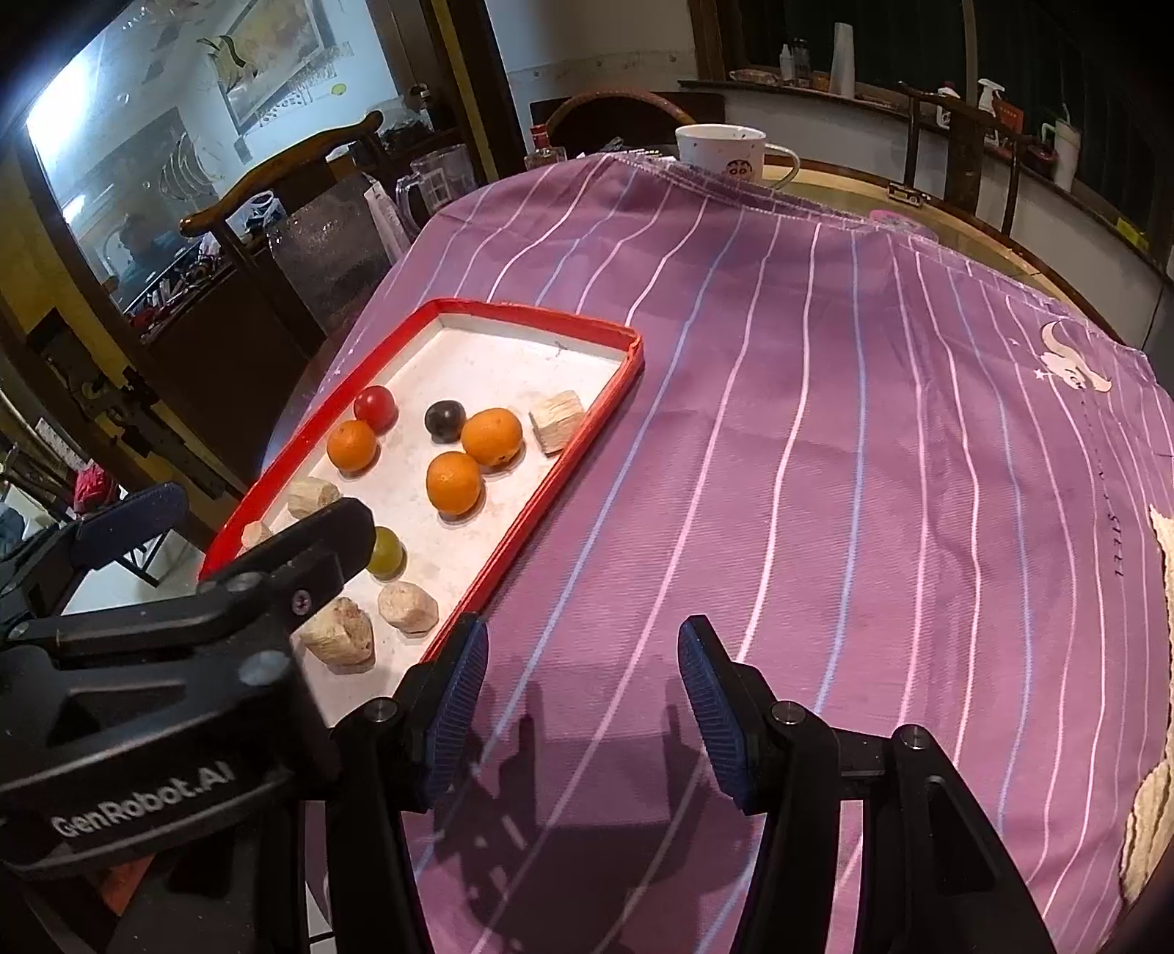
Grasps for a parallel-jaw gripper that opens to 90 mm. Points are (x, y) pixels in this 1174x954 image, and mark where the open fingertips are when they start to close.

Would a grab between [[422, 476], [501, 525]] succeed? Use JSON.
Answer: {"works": true}

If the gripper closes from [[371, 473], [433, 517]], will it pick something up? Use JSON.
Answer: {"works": false, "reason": "finger_hits_object"}

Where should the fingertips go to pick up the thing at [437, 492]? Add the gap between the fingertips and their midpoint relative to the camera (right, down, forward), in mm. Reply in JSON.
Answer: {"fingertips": [[457, 444], [531, 474]], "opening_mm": 58, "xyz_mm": [-50, -28, 256]}

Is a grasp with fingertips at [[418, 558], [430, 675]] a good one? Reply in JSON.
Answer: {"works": true}

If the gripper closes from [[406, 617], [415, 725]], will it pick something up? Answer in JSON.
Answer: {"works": false, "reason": "finger_hits_object"}

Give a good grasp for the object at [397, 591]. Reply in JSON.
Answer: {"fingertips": [[393, 652], [442, 577]]}

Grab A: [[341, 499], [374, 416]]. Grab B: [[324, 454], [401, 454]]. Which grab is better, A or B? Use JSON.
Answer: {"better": "B", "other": "blocked"}

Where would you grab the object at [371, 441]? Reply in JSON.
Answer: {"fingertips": [[329, 468], [390, 440]]}

